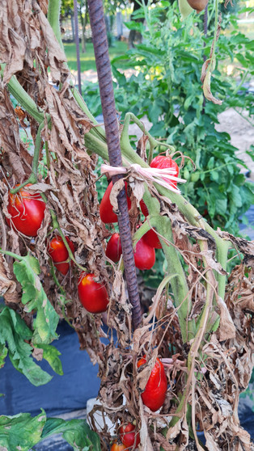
The plant stem seen at column 34, row 162, length end to end? Use a full sentence.
Answer:
The length of the plant stem seen at column 34, row 162 is about 8.6 centimeters.
How wide should I open the fingers to get around the plant stem seen at column 34, row 162? Use a full sentence.
Answer:
The plant stem seen at column 34, row 162 has a width of 0.7 centimeters.
The green leaf seen at column 36, row 300 is how far from the camera? Use a full sentence.
Answer:
The z-distance from the camera to the green leaf seen at column 36, row 300 is 70.7 centimeters.
please estimate depth for the plant stem seen at column 34, row 162
Use a full sentence.
Answer:
Along the camera's viewing axis, the plant stem seen at column 34, row 162 is 69.9 centimeters out.
